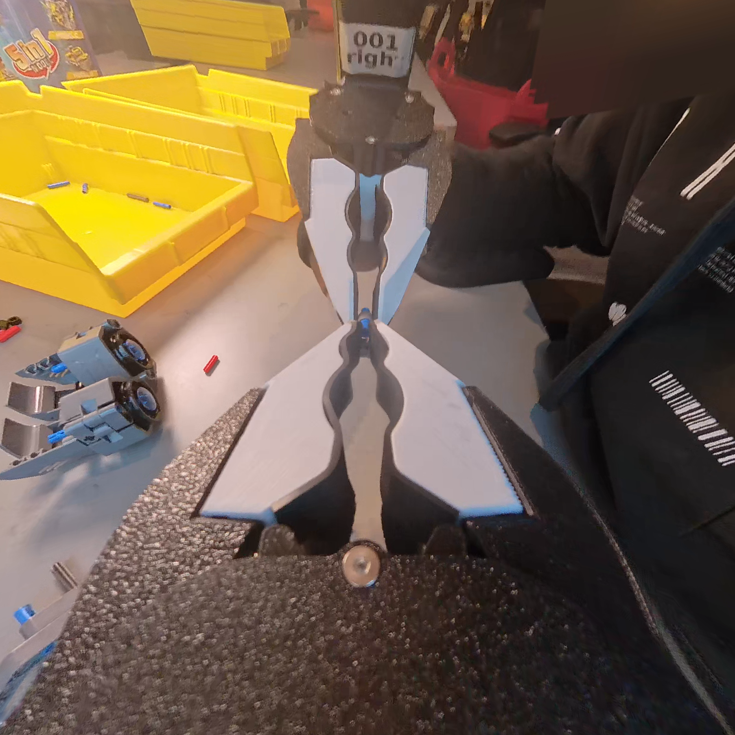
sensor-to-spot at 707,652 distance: 14 cm.
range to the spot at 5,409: 22 cm.
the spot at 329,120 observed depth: 18 cm.
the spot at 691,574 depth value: 15 cm.
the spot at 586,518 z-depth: 6 cm.
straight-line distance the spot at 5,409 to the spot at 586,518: 32 cm.
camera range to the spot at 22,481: 19 cm.
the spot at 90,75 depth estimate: 48 cm.
